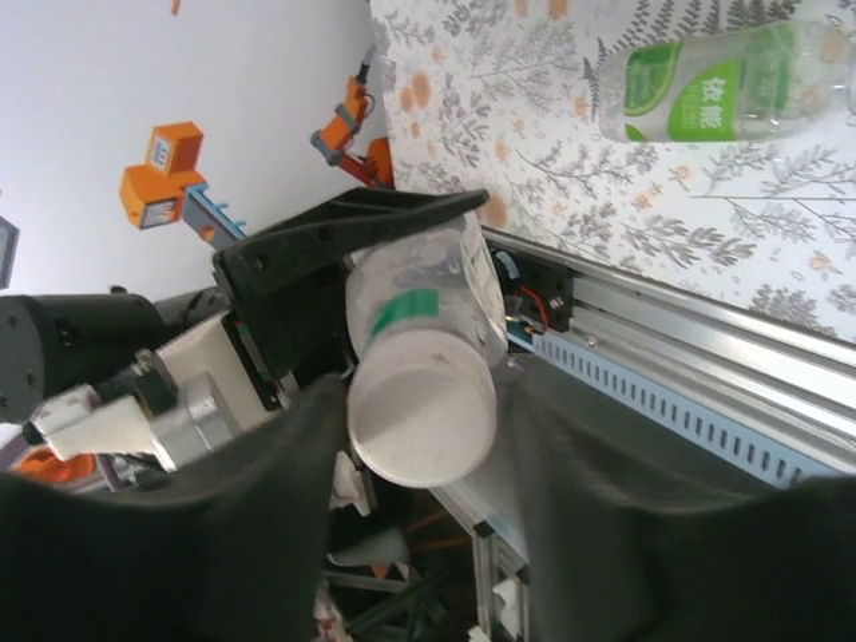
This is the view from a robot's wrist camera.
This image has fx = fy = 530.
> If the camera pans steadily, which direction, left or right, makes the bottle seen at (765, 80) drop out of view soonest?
Left
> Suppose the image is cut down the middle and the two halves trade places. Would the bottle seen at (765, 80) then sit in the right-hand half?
No
